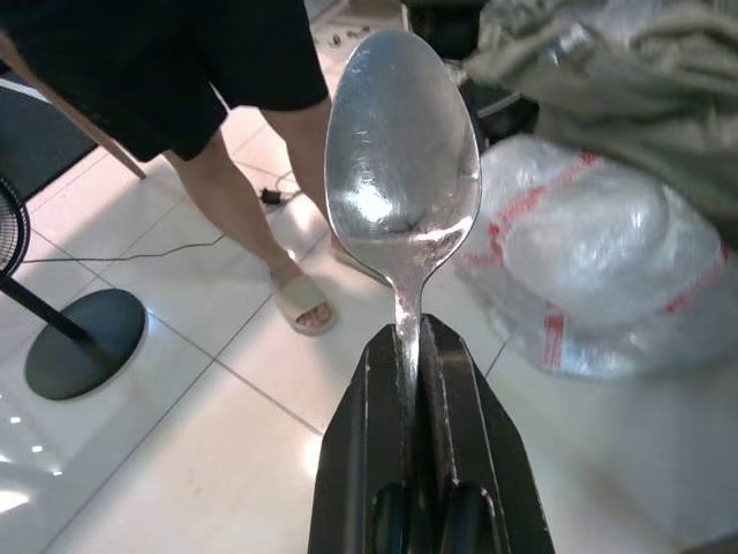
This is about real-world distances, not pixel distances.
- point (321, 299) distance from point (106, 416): 21.5 inches
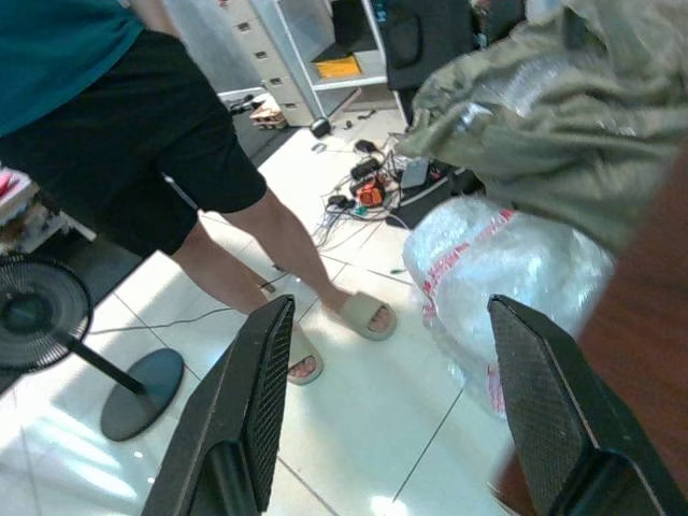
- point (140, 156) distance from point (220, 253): 12.0 inches
